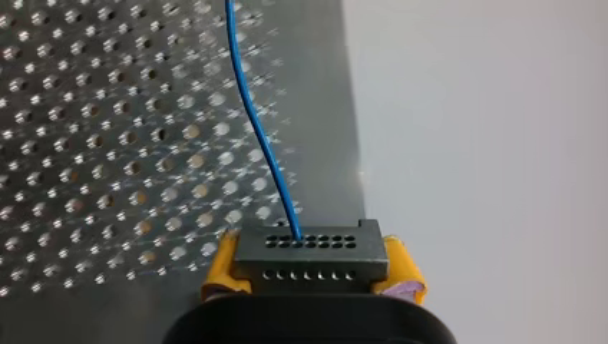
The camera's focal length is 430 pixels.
Seen from the camera, the point at (x=377, y=33) lies at a depth of 0.297 m.
From where the picture was taken, the point at (x=103, y=32) is about 0.276 m away.
The depth of the point at (x=195, y=148) is 0.286 m.
In terms of distance to the camera, between the point at (x=578, y=273) and the point at (x=53, y=55) the larger belongs to the point at (x=578, y=273).
The point at (x=195, y=148) and the point at (x=6, y=270) are 0.143 m apart.
